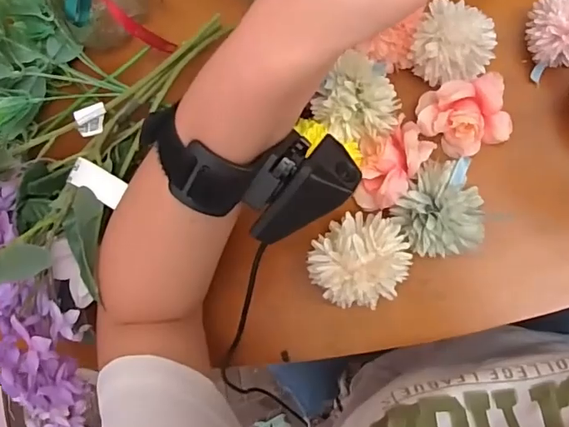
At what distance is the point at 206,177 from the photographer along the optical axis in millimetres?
227

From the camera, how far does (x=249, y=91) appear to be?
19.3 centimetres

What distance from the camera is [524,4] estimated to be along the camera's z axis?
330 millimetres

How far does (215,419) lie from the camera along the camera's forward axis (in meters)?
0.274

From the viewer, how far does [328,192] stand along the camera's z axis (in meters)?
0.240

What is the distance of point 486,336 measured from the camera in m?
0.459

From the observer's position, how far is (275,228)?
26.9cm

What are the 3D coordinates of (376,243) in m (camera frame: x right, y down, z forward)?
(0.057, 0.019, 0.316)

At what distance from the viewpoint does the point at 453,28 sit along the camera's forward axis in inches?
11.95

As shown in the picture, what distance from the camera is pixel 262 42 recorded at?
17.9cm
